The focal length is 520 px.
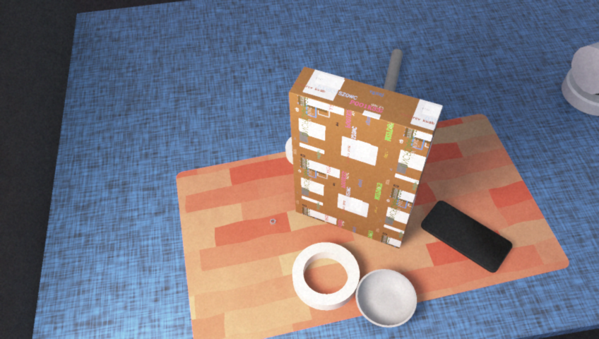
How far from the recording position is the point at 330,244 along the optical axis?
90.0 cm

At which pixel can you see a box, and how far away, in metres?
(358, 153), 0.749 metres

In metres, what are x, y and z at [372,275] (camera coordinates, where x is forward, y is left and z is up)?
(0.870, -0.122, -0.177)

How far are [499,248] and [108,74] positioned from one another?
2.950ft

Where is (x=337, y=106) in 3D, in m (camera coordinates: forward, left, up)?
(0.689, -0.050, 0.083)

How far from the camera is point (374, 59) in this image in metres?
1.19

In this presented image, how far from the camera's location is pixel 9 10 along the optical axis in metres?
0.93

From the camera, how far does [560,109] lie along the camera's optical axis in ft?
3.59

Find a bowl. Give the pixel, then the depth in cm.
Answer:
(386, 298), 86.3 cm

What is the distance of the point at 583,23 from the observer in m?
1.25

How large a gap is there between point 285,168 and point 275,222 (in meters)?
0.12

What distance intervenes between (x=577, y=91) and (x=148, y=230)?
0.90 meters

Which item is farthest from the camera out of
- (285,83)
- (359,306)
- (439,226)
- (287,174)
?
(285,83)

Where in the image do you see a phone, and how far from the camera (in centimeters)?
(467,236), 92.0 centimeters

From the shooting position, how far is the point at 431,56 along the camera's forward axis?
3.921 ft

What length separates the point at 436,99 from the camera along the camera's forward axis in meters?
1.12

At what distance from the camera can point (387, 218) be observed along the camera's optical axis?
2.805ft

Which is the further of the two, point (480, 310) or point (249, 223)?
point (249, 223)

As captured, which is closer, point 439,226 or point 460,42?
point 439,226

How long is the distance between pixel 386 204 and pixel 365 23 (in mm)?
602
